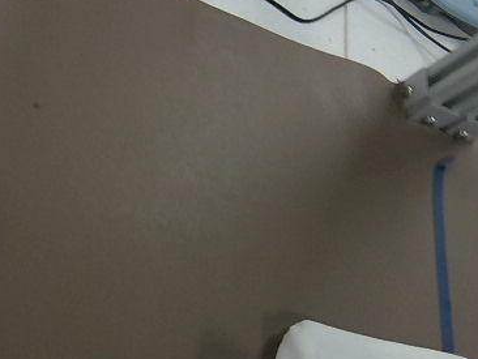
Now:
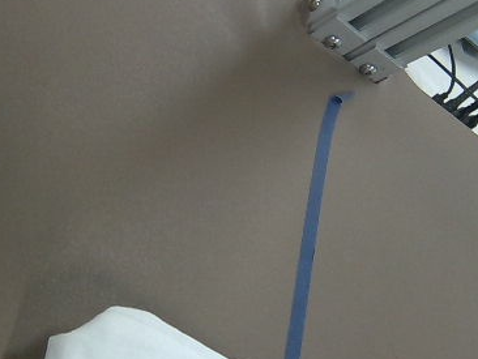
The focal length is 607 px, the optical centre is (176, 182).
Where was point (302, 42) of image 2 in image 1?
[402, 125]
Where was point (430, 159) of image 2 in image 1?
out of view
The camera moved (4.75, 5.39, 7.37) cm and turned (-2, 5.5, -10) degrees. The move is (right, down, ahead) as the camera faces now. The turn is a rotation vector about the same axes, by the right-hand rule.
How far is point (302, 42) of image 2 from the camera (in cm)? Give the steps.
Same point in image 1: (402, 125)
Lens distortion: small
With the camera's turn undone = (402, 125) rotated by (2, -5.5, 10) degrees = (347, 140)
Shift in y = 140 − 42 = 98 px
Pixels from centre = 140 − 182 = -42 px
Depth = (focal length × move down − pixels from centre × move ahead) ÷ shift = (607 × 5.39 − (-42) × 7.37) ÷ 98 = (3271.73 − (-309.54)) ÷ 98 = 3581.27 ÷ 98 = 36.5 cm
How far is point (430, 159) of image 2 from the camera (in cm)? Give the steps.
Same point in image 1: out of view, so can't triangulate
Depth ≈ 41.4 cm
